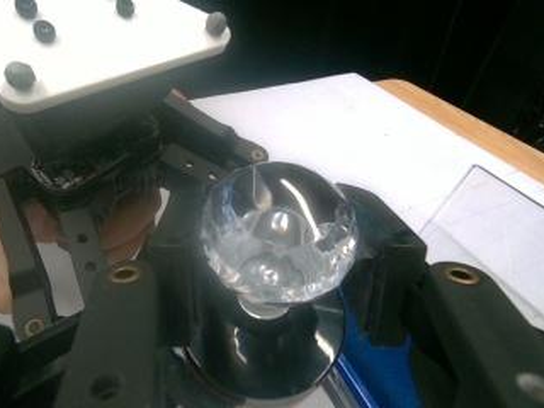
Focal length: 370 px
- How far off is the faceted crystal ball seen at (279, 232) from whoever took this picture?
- 3.0 inches
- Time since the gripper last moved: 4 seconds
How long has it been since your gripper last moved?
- 4 seconds
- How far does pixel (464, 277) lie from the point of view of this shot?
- 2.9 inches
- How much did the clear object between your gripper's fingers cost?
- I can't tell its price from a photo.
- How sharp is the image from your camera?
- Somewhat soft and grainy
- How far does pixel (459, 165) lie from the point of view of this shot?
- 16.0 inches
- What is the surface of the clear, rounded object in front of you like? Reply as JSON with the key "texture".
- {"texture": "faceted"}
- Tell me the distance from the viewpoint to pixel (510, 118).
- 56.2 inches
